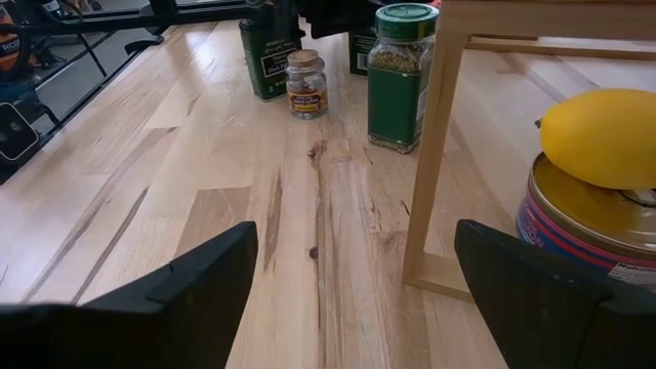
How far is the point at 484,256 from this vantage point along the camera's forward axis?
0.090m

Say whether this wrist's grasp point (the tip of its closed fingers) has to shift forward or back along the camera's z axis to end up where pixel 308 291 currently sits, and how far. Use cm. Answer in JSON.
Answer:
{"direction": "forward", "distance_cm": 8.6}

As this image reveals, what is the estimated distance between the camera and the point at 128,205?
0.859 ft

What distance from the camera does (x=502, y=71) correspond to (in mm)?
391

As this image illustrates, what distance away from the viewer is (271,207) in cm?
24.9

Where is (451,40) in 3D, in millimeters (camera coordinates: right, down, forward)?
(38, -43, 100)

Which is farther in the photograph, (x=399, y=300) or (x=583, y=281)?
(x=399, y=300)

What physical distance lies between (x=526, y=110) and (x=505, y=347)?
0.306 meters

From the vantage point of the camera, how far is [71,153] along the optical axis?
326 millimetres

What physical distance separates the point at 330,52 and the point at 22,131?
0.362m

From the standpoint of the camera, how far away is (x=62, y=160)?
318mm

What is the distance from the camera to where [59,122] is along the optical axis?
37.2 cm

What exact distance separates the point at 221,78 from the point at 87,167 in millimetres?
195

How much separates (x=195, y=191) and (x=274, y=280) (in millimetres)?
114

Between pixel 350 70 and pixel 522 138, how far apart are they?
0.212m

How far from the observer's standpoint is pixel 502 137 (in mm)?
293

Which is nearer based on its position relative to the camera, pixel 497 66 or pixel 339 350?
pixel 339 350

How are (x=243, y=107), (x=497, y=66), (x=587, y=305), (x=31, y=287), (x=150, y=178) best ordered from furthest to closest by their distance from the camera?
(x=497, y=66) > (x=243, y=107) > (x=150, y=178) > (x=31, y=287) > (x=587, y=305)

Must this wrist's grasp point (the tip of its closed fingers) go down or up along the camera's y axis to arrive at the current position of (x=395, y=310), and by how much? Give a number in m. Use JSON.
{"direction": "down", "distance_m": 0.051}

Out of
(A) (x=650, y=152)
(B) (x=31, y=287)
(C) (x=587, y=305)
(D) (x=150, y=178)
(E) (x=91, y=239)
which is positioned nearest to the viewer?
(C) (x=587, y=305)

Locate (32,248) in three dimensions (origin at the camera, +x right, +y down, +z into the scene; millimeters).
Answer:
(-210, 46, 236)

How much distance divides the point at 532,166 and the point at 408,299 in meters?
0.107

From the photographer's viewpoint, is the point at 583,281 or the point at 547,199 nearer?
the point at 583,281

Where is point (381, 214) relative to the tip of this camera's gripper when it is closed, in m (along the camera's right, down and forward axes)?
(0.029, 0.003, 0.126)

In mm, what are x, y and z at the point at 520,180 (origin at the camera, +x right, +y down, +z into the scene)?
(147, -2, 250)

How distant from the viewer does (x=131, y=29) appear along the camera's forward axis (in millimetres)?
644

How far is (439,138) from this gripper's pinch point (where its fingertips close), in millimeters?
49
